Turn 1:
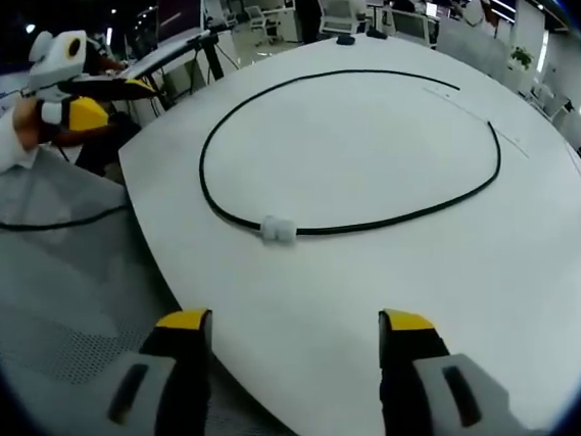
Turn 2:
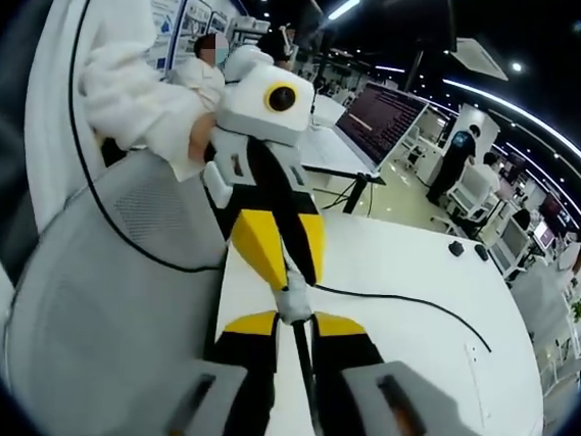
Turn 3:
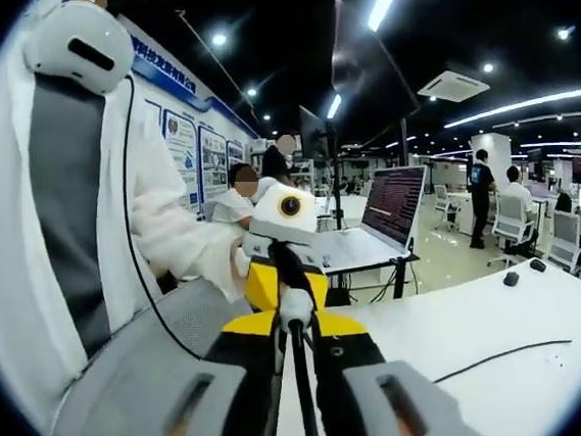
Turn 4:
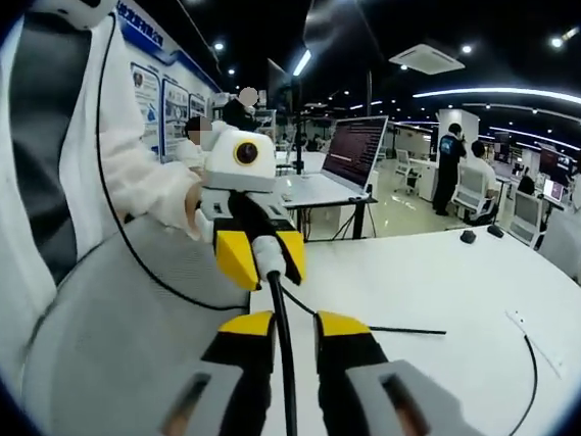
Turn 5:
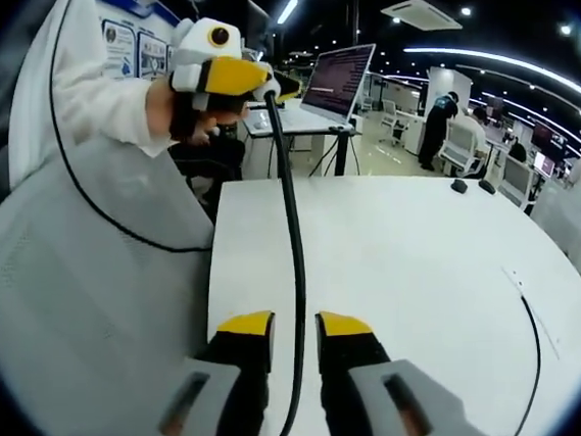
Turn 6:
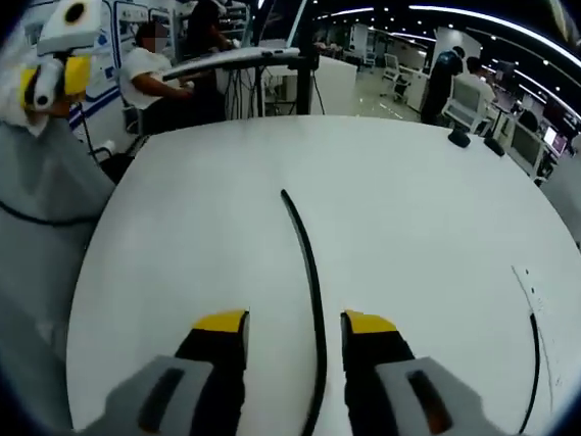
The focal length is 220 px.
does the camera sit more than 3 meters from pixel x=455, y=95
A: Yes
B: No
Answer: B
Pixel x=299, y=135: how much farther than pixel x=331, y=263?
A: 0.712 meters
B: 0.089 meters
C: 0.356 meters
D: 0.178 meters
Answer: D
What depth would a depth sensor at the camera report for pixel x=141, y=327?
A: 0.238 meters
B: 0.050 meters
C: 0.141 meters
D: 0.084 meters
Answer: C
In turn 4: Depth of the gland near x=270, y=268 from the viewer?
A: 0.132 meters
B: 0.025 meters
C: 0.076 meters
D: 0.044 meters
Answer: A
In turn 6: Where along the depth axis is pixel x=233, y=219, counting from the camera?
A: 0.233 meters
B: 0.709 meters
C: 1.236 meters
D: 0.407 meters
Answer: A
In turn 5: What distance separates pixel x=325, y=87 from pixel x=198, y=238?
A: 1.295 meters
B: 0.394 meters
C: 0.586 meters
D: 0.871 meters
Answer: C
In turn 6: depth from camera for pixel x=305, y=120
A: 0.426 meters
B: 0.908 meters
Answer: A
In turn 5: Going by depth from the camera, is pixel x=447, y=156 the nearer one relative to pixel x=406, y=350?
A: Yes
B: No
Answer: B
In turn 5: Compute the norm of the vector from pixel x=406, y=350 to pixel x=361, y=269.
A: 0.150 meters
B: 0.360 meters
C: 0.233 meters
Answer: A
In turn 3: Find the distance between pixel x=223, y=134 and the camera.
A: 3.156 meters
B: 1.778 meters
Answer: A
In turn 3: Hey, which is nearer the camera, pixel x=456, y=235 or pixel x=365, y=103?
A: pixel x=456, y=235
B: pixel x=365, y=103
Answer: B
